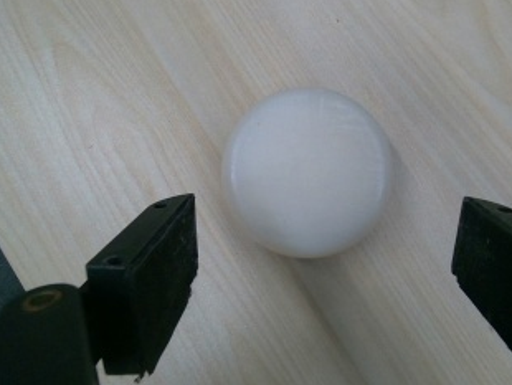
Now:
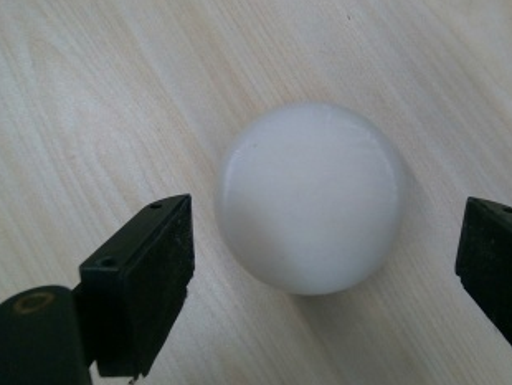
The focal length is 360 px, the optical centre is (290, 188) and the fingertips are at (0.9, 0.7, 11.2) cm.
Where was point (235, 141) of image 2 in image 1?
[240, 121]
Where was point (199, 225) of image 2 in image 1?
[206, 210]
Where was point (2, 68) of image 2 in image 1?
[28, 69]
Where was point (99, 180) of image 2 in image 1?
[115, 167]
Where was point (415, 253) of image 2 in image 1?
[403, 227]
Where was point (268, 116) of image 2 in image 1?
[269, 99]
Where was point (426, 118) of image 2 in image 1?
[409, 106]
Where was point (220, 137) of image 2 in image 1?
[224, 126]
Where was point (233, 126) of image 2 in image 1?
[236, 115]
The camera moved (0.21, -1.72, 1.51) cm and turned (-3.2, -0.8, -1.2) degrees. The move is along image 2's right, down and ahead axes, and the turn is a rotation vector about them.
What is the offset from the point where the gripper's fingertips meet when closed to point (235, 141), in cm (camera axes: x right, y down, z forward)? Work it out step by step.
Same point in image 1: (240, 121)
Lens distortion: small
Corrected for the turn = (240, 121) rotated by (3.2, 0.8, 1.2) degrees = (246, 99)
Parallax in y = 99 − 141 = -42 px
Pixels from centre = 99 − 188 = -89 px
Depth = (focal length × move down − pixels from centre × move ahead) ÷ parallax = (360 × (-1.72) − (-89) × 1.51) ÷ (-42) = (-619.2 − (-134.39)) ÷ (-42) = -484.81 ÷ (-42) = 11.5 cm
Right of the camera = (x − centre x) × depth ÷ focal length = (235 − 290) × 11.5 ÷ 360 = -1.8 cm
Down from the camera = (y − centre y) × depth ÷ focal length = (141 − 188) × 11.5 ÷ 360 = -1.5 cm
Offset = (right, down, depth) − fingertips = (-1.8, -1.5, 11.5) − (0.9, 0.7, 11.2) = (-2.7, -2.2, 0.3) cm
Between the fingers? no
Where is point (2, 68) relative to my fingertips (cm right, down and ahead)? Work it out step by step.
Same point in image 1: (28, 69)
Lens distortion: small
Corrected for the turn = (28, 69) rotated by (3.2, 0.8, 1.2) degrees = (33, 42)
Parallax in x = 33 − 2 = 31 px
Pixels from centre = 33 − 290 = -257 px
Depth = (focal length × move right − pixels from centre × move ahead) ÷ parallax = (360 × 0.21 − (-257) × 1.51) ÷ 31 = (75.6 − (-388.07)) ÷ 31 = 463.67 ÷ 31 = 15.0 cm
Right of the camera = (x − centre x) × depth ÷ focal length = (2 − 290) × 15.0 ÷ 360 = -12.0 cm
Down from the camera = (y − centre y) × depth ÷ focal length = (68 − 188) × 15.0 ÷ 360 = -5.0 cm
Offset = (right, down, depth) − fingertips = (-12.0, -5.0, 15.0) − (0.9, 0.7, 11.2) = (-12.9, -5.7, 3.8) cm
Between the fingers? no
